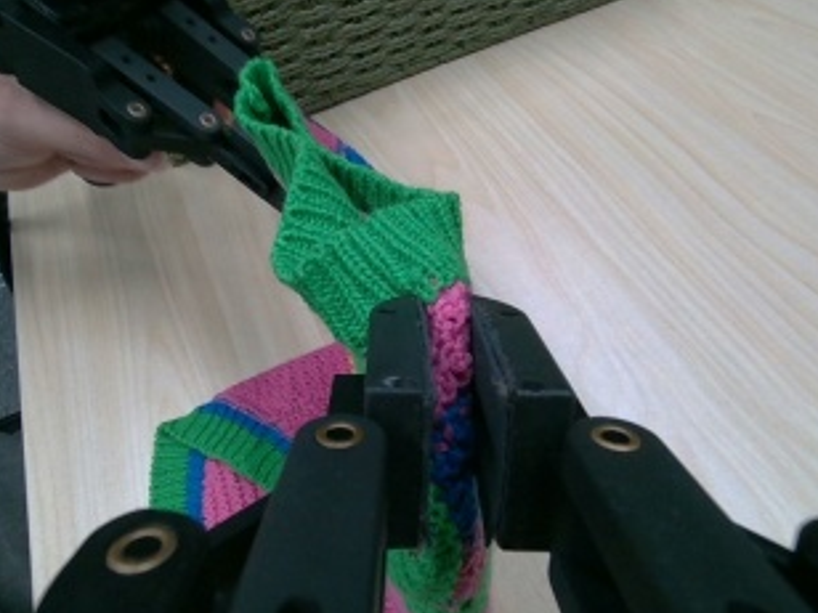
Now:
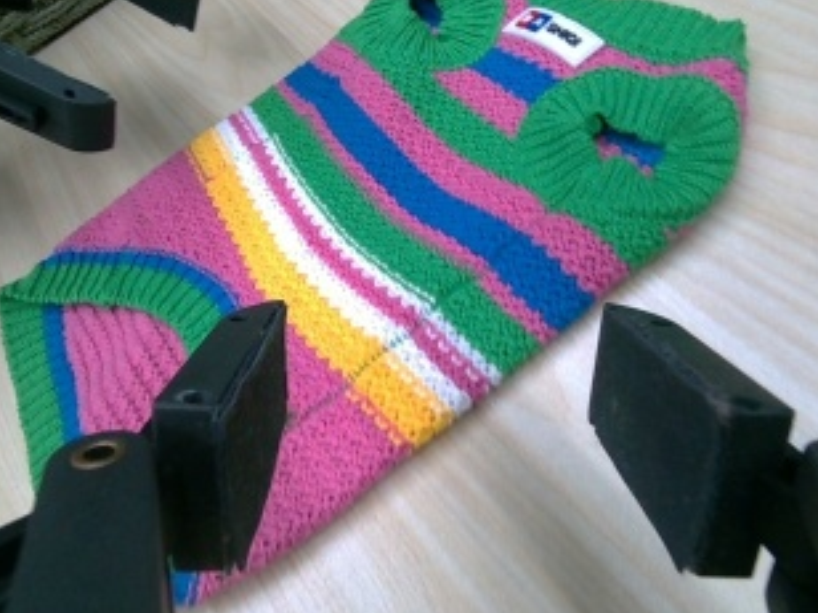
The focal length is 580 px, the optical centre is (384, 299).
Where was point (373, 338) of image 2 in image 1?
hidden
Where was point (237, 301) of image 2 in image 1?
hidden
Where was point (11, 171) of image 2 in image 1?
[240, 236]
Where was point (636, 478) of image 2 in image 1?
on the gripper
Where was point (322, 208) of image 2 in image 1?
hidden
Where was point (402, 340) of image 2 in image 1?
hidden
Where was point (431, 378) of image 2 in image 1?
hidden
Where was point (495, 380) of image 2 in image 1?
hidden
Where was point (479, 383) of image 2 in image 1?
hidden
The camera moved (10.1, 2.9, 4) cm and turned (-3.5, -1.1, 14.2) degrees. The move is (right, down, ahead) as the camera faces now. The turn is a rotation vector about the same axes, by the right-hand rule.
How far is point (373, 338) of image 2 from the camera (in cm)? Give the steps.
Same point in image 1: hidden, so can't triangulate
Depth ≈ 17.1 cm
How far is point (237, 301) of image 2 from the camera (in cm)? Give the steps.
Same point in image 1: hidden, so can't triangulate
Depth ≈ 19.5 cm
